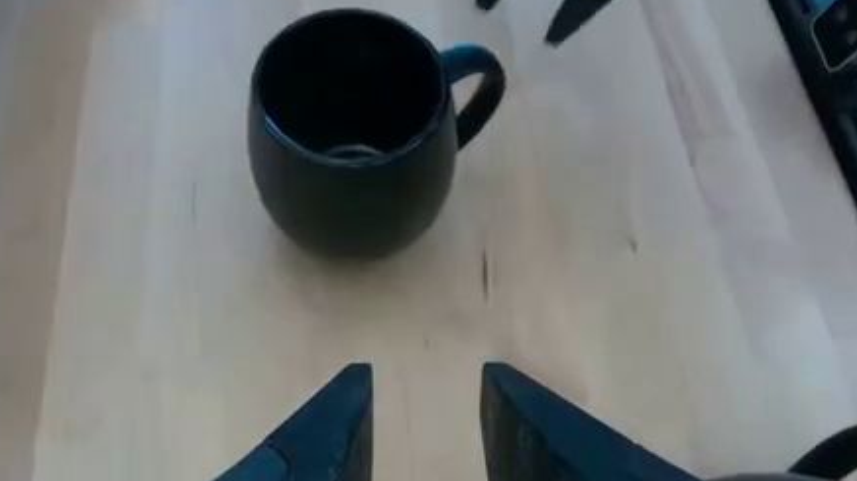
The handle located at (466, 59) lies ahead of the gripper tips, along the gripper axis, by 21.8 cm.
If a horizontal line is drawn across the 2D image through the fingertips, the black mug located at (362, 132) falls above it.
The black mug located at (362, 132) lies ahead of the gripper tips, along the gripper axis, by 25.6 cm.
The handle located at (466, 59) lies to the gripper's right.
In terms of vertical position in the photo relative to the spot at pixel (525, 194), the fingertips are further down.
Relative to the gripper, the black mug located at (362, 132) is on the left.
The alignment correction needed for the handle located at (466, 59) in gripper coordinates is 3.7 cm right and 4.9 cm up.
